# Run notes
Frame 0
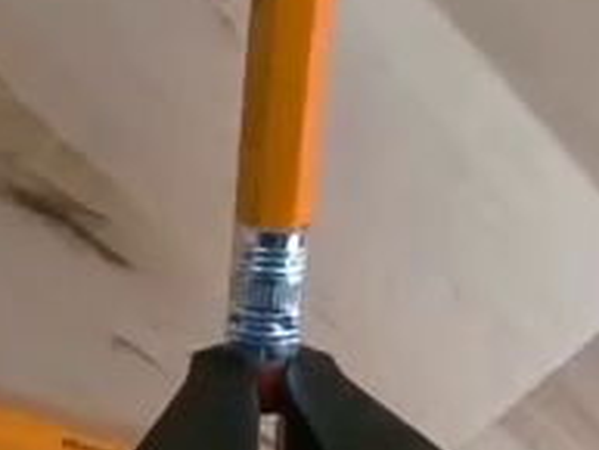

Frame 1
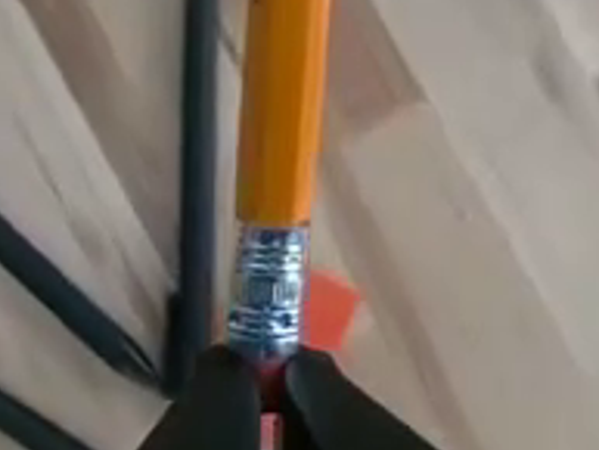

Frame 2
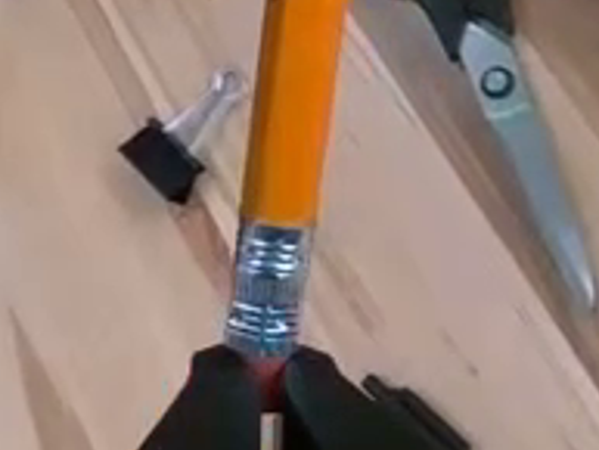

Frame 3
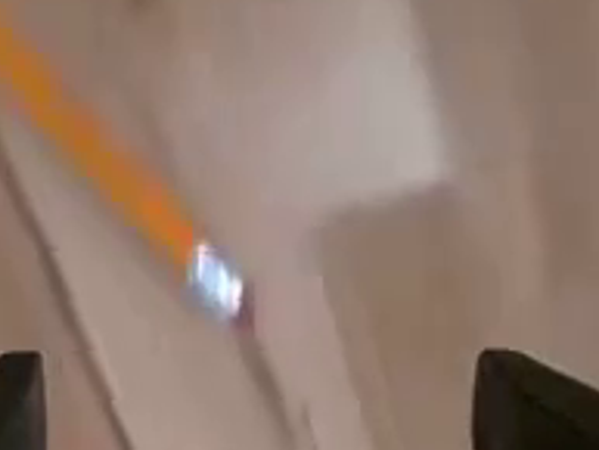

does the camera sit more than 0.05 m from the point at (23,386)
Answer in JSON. {"result": true}
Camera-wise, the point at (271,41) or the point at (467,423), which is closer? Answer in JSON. {"result": "point at (271,41)"}
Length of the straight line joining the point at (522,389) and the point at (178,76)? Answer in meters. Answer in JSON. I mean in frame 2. {"result_m": 0.18}
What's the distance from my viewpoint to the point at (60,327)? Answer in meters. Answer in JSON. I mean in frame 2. {"result_m": 0.41}
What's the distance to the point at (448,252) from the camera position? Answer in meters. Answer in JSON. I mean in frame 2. {"result_m": 0.35}
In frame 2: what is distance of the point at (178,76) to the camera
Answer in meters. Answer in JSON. {"result_m": 0.41}
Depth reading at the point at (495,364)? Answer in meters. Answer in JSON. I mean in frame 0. {"result_m": 0.14}
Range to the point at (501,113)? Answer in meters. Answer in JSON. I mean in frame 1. {"result_m": 0.29}
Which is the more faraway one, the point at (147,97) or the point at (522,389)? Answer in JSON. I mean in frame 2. {"result": "point at (147,97)"}
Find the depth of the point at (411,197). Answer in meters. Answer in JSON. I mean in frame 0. {"result_m": 0.13}
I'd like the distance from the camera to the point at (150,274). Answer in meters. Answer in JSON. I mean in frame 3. {"result_m": 0.22}
